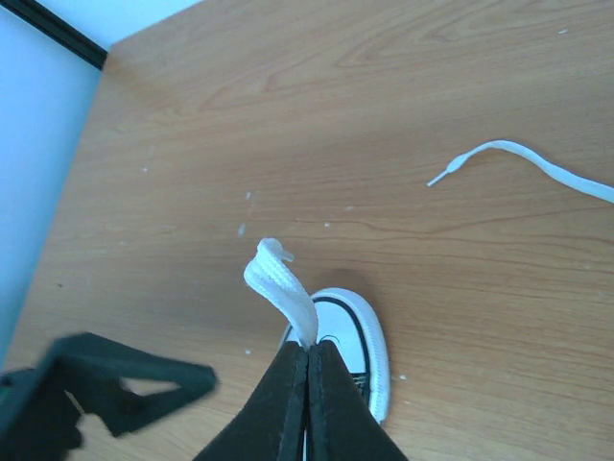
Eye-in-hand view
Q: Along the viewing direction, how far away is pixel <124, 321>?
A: That's 44.8cm.
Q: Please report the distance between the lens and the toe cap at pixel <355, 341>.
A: It's 25.7cm away.
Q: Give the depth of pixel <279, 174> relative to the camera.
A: 39.1cm or so.
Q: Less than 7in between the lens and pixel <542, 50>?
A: nope
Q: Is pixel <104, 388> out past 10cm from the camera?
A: yep
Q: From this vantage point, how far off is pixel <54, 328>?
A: I'd say 52.0cm.
